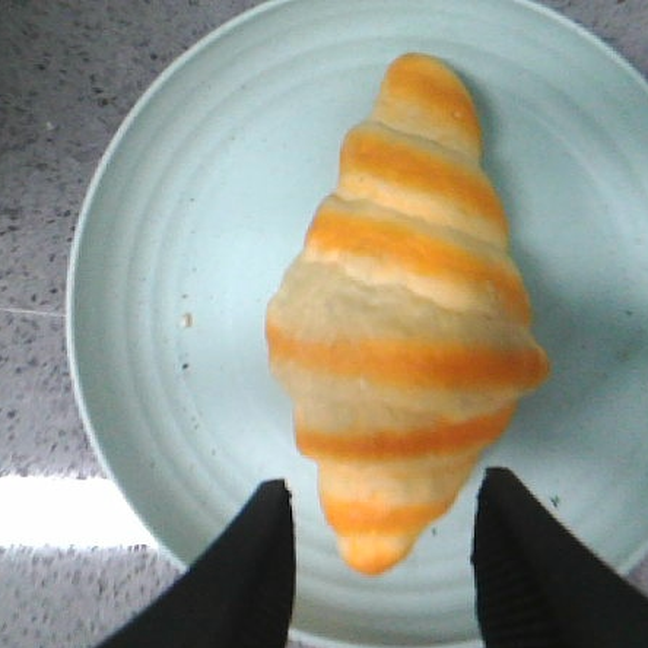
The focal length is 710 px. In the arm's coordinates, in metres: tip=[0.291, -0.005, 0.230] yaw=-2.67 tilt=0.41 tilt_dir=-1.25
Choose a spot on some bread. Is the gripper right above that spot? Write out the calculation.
Bread: pixel (405, 351)
Spot straight below the gripper: (372, 463)
Error right in the image ≈ 0.009 m
Error up in the image ≈ 0.031 m
Image right, in the arm's axes = (cos(yaw), sin(yaw)) = (cos(-2.67), sin(-2.67)) = (-0.891, -0.454)
Image up, in the arm's axes = (-sin(yaw), cos(yaw)) = (0.454, -0.891)
Move = error right × image right + error up × image up = 0.009 × (-0.891, -0.454) + 0.031 × (0.454, -0.891) = (0.006, -0.032) m
Target = tip + move = (0.291, -0.005) + (0.006, -0.032) = (0.297, -0.037) m
Distance to move = √(0.006² + (-0.032)²) = 0.033 m
Lined up (within 0.02 m)? 0.033 ≥ 0.02, so no
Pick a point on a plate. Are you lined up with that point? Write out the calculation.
Plate: pixel (216, 171)
Spot straight below the gripper: (372, 463)
Error right in the image ≈ -0.046 m
Error up in the image ≈ 0.092 m
Image right, in the arm's axes = (cos(yaw), sin(yaw)) = (cos(-2.67), sin(-2.67)) = (-0.891, -0.454)
Image up, in the arm's axes = (-sin(yaw), cos(yaw)) = (0.454, -0.891)
Move = error right × image right + error up × image up = -0.046 × (-0.891, -0.454) + 0.092 × (0.454, -0.891) = (0.083, -0.061) m
Target = tip + move = (0.291, -0.005) + (0.083, -0.061) = (0.374, -0.066) m
Distance to move = √(0.083² + (-0.061)²) = 0.103 m
Lined up (within 0.02 m)? 0.103 ≥ 0.02, so no
